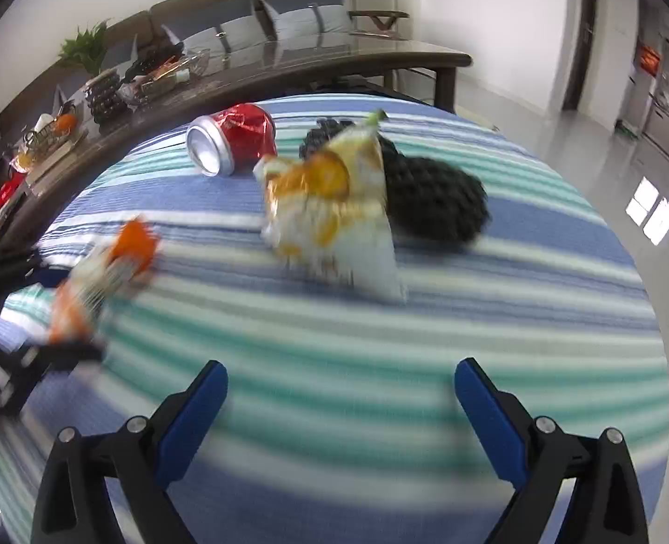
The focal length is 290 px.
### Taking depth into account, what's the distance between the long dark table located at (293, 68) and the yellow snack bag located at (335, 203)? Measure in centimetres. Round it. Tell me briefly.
Approximately 43 cm.

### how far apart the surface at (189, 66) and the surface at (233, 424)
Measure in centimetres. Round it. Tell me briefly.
approx 66 cm

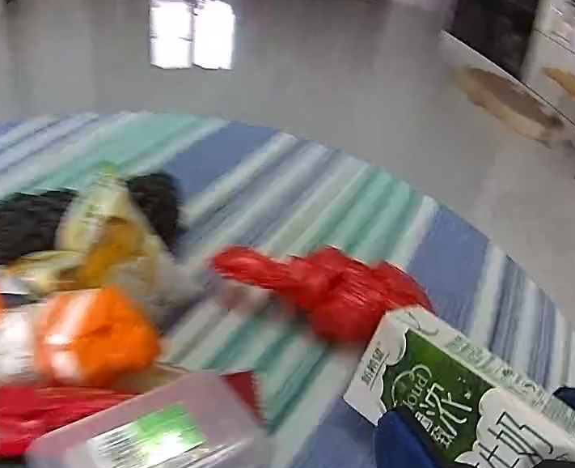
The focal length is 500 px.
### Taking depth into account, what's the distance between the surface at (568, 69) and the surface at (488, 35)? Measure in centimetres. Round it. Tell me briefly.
Approximately 64 cm.

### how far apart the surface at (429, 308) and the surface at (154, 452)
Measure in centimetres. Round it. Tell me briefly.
approx 19 cm

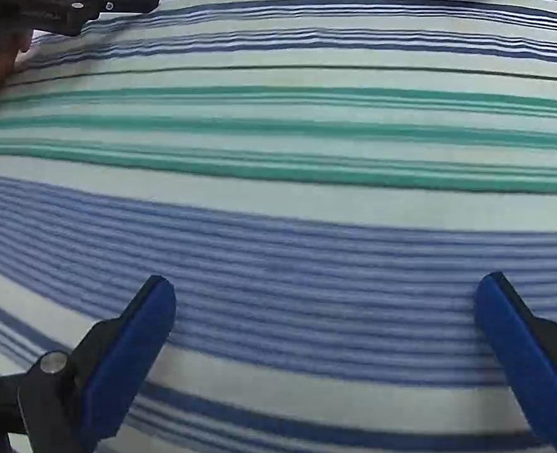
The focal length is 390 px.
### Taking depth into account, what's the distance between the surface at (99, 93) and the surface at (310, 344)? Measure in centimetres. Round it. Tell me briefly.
Approximately 18 cm.

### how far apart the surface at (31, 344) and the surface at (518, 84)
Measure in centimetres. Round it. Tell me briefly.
approx 24 cm

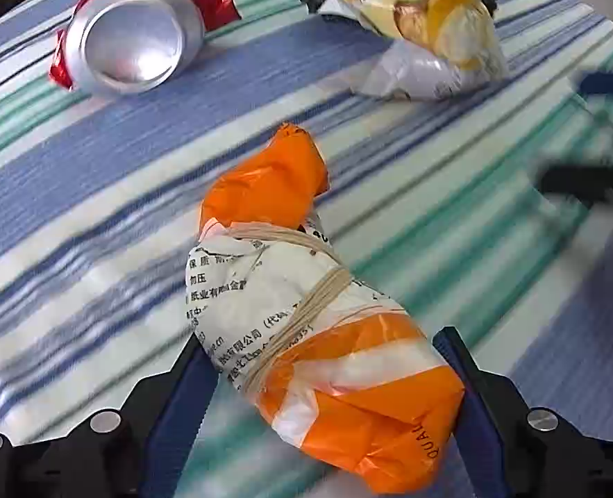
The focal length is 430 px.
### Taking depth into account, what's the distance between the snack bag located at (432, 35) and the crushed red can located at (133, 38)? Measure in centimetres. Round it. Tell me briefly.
Approximately 13 cm.

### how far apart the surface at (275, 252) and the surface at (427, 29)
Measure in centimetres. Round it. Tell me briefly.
approx 12 cm

